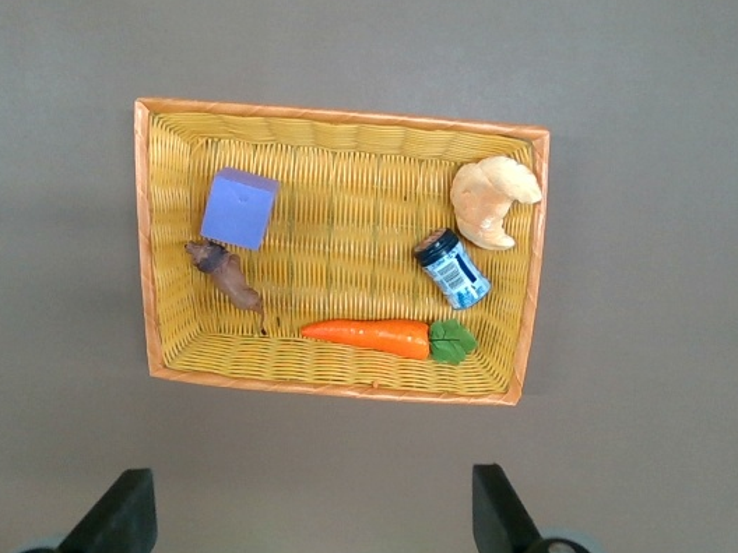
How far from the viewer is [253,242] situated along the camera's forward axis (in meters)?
0.530

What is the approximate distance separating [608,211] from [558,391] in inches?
8.36

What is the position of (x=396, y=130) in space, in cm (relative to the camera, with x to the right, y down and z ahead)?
(2.5, -13.8, 51.3)

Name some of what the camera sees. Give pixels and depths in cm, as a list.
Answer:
- tray [336, 115]: 49.6 cm

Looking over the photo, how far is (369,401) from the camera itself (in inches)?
24.82

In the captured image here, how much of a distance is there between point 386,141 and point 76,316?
0.402 metres

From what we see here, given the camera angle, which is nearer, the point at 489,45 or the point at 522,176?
the point at 522,176

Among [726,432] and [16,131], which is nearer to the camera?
[16,131]

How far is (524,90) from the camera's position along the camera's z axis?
1.844ft

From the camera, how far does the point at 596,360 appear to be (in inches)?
24.66

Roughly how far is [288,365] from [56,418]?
30.2 centimetres

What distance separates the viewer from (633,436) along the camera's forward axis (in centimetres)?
64.7

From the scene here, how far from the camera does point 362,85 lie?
55.9cm

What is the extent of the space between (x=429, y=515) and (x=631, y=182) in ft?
1.481

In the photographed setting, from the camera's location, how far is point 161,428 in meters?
0.633

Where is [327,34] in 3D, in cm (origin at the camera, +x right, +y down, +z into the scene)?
(-4.2, -24.7, 54.7)

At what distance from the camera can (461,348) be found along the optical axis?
0.583 meters

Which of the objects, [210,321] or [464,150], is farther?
[210,321]
